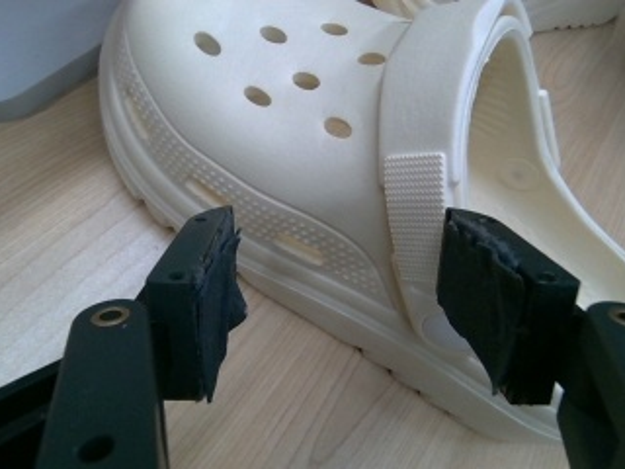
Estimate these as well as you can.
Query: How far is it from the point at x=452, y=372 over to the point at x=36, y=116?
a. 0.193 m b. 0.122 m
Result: a.
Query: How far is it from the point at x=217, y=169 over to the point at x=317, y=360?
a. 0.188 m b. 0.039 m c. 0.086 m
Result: c.
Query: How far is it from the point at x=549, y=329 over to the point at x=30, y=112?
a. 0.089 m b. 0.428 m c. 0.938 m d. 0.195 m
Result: d.
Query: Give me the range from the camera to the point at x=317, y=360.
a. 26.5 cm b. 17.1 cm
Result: b.
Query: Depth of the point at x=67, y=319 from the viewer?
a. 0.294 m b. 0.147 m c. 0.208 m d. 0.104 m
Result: b.
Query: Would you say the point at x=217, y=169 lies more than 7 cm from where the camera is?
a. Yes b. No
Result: a.
